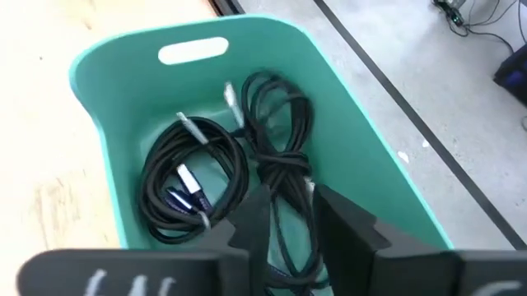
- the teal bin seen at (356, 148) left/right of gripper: right
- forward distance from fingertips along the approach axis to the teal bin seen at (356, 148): 0.06m
